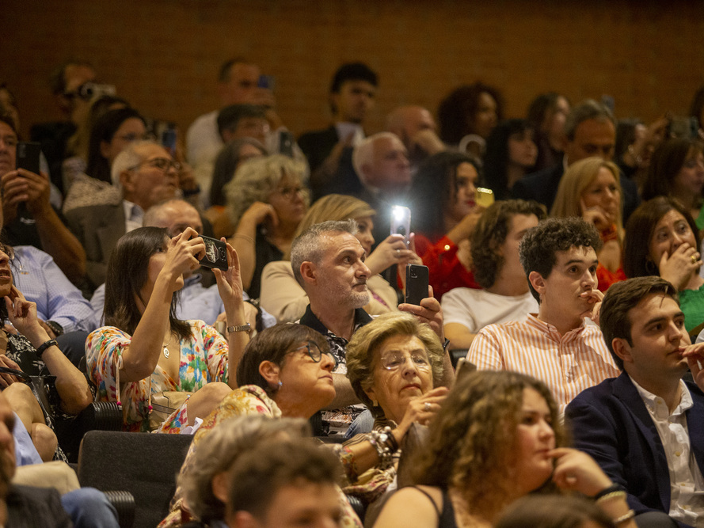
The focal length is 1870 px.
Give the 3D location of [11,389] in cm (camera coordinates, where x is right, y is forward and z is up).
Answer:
(-93, 510, -34)

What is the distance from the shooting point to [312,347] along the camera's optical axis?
5.09 meters

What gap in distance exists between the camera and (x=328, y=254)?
21.5 feet

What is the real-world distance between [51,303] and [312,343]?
95.0 inches

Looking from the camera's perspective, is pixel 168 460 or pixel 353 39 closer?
pixel 168 460

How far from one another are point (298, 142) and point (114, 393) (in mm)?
5823

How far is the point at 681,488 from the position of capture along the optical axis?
16.7ft

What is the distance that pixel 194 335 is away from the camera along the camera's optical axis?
6242mm

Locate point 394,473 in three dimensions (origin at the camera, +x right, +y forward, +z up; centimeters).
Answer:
(11, 488, -55)

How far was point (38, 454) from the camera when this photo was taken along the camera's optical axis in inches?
188

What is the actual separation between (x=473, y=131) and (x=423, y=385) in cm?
672

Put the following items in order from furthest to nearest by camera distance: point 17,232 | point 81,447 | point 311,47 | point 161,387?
point 311,47, point 17,232, point 161,387, point 81,447

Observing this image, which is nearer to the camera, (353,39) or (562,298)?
(562,298)

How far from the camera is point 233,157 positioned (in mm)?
9483

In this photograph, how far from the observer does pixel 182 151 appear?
11.2 metres

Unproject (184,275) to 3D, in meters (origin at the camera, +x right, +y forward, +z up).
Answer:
(-0.67, 7.48, -0.04)

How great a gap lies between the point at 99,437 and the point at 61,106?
6.48 metres

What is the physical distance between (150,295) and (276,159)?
9.42 ft

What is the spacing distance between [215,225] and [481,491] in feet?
17.1

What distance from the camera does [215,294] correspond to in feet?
25.1

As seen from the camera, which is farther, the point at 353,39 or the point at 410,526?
the point at 353,39

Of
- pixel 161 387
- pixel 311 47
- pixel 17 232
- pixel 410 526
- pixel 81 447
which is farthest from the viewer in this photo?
pixel 311 47

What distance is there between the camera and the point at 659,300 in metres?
5.31
